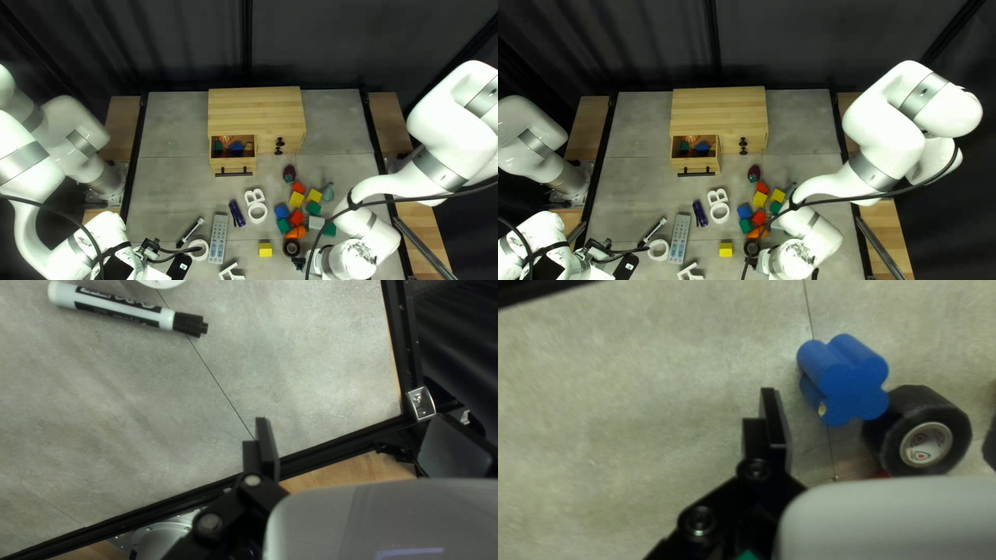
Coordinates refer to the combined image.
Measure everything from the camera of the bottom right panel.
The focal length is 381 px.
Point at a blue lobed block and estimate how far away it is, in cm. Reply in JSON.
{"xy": [847, 383], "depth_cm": 19.3}
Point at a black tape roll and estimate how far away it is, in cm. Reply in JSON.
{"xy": [925, 432], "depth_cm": 22.7}
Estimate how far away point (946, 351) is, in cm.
23.7
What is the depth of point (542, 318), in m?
0.207
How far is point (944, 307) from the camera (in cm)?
22.5
